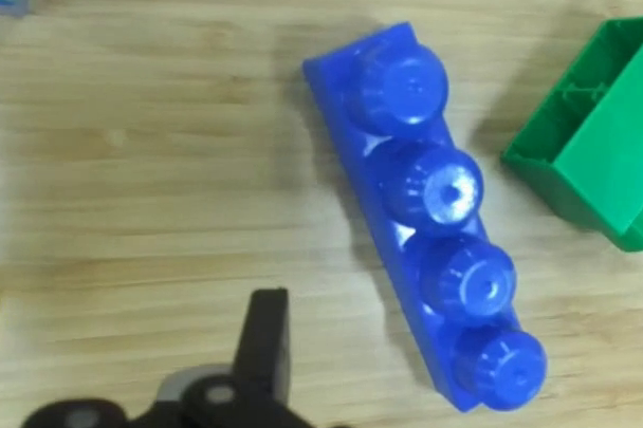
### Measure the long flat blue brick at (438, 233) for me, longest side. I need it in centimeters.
It's about 12.5 cm long.

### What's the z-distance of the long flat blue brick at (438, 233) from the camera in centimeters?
Roughly 22.8 cm from the viewpoint.

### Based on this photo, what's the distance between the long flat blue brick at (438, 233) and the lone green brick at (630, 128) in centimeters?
It comes to 7.8 cm.

